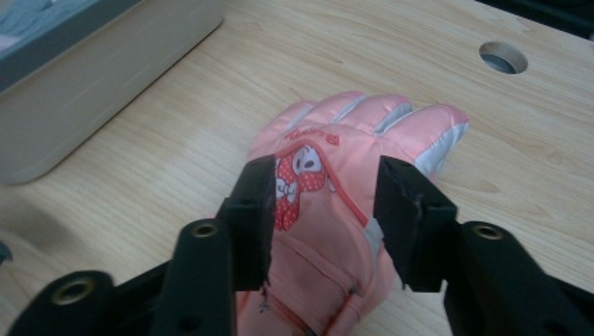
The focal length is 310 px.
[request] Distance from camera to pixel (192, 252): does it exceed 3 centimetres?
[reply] yes
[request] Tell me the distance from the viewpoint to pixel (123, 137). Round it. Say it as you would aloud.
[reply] twenty-four centimetres
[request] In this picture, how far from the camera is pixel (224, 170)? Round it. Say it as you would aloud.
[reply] twenty-three centimetres
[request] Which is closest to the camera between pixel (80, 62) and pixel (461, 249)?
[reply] pixel (461, 249)
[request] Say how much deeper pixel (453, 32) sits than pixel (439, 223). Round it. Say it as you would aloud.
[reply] twenty-six centimetres
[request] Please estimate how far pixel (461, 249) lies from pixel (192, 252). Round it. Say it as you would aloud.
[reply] six centimetres
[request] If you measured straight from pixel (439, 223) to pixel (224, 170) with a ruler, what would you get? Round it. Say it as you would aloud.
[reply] eighteen centimetres
